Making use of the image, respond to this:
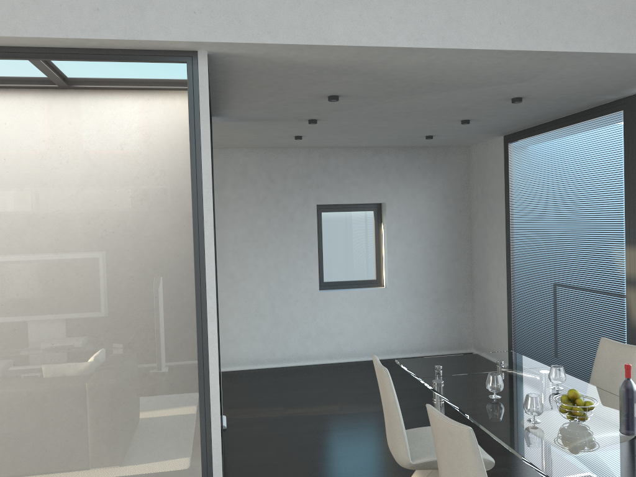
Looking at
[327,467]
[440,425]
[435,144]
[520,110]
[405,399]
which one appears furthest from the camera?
[435,144]

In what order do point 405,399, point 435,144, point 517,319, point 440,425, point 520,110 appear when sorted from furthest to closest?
point 435,144 → point 517,319 → point 405,399 → point 520,110 → point 440,425

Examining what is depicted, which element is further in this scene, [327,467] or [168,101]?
[327,467]

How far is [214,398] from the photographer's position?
299cm

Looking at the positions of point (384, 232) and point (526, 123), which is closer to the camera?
point (526, 123)

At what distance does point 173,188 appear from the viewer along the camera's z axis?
9.63 feet

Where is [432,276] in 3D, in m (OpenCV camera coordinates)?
(1.49, 0.50, 7.16)

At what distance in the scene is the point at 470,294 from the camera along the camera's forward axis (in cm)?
726

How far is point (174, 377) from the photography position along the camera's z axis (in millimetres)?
2956

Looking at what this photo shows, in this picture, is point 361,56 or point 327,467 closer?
point 361,56

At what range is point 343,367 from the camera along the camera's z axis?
21.9ft

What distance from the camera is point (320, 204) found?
23.2 ft

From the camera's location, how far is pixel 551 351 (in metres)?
5.54

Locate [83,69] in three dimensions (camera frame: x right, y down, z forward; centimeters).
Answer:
(-121, -87, 284)

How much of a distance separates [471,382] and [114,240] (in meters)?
2.28

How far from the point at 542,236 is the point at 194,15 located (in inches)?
167

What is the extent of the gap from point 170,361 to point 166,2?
6.08 ft

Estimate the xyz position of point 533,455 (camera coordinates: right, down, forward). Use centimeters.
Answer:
(92, 93, 237)

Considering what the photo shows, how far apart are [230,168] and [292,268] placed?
1443 millimetres

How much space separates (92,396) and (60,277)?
2.12ft

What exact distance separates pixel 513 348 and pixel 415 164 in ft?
8.32

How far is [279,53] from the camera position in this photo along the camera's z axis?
3.02 metres

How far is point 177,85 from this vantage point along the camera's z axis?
2926mm
